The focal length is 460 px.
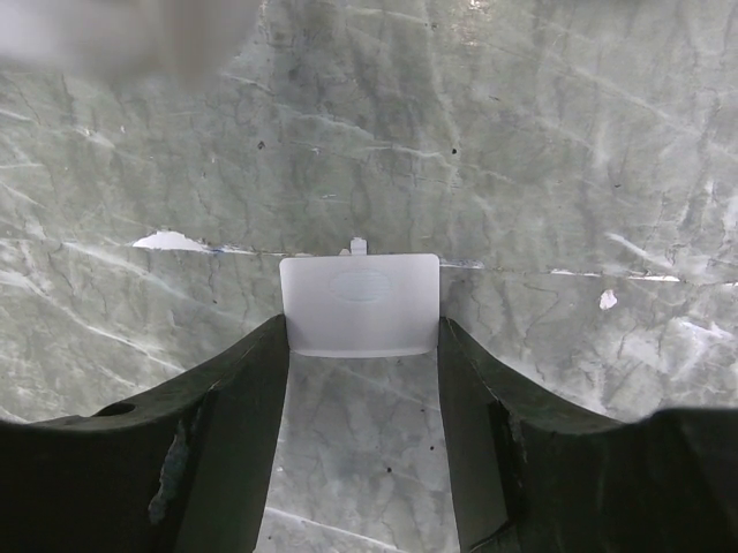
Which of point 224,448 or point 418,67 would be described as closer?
point 224,448

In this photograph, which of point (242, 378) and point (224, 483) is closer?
point (224, 483)

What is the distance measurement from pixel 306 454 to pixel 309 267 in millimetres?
80

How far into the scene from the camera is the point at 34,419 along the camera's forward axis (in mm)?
172

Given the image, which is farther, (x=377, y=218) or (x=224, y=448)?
(x=377, y=218)

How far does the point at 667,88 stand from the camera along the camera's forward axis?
0.119 meters

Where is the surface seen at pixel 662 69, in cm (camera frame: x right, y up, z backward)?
(7.5, 5.3, -11.7)

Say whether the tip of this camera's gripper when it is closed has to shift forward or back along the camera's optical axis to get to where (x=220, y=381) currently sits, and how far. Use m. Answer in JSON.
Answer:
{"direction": "back", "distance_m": 0.058}

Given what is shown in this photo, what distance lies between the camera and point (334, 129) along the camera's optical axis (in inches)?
4.96

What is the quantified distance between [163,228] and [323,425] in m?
0.089

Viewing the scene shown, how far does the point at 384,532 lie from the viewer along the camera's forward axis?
0.193 meters

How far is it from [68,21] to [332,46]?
0.069 meters

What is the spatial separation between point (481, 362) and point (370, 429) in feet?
0.261

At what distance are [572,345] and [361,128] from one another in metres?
0.099

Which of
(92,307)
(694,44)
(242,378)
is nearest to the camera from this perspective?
(242,378)

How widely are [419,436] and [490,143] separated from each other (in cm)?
10.8

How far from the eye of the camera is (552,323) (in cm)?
14.9

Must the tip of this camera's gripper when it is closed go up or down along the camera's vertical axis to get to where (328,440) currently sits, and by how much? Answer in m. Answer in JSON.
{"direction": "down", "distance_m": 0.045}

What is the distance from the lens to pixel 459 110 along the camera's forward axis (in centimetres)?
12.3

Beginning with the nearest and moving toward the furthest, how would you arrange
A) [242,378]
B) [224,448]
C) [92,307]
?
[224,448], [242,378], [92,307]

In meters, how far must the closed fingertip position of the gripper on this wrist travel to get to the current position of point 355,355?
0.009

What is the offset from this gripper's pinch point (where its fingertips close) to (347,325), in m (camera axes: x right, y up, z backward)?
(-0.004, 0.002, 0.003)

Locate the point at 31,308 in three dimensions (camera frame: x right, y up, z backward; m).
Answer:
(-0.117, -0.012, -0.152)

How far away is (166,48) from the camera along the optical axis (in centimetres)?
11.8

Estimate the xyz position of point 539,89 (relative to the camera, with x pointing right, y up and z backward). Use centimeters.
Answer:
(4.3, 4.9, -12.0)

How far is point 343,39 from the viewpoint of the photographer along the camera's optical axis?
0.117 m

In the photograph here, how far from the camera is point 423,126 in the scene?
0.409 feet
